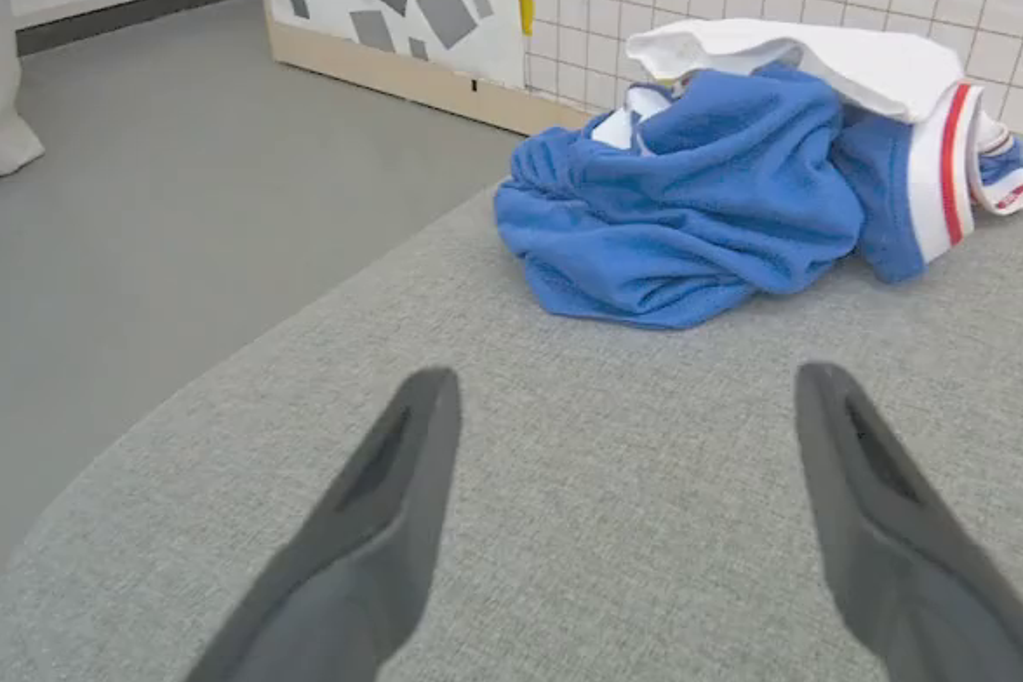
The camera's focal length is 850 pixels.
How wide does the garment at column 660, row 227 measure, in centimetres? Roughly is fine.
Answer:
8 centimetres
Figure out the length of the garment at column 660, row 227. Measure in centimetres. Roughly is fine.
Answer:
12 centimetres
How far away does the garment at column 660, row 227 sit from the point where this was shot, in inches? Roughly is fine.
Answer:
12 inches
